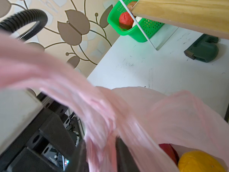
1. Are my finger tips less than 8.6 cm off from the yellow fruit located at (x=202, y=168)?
No
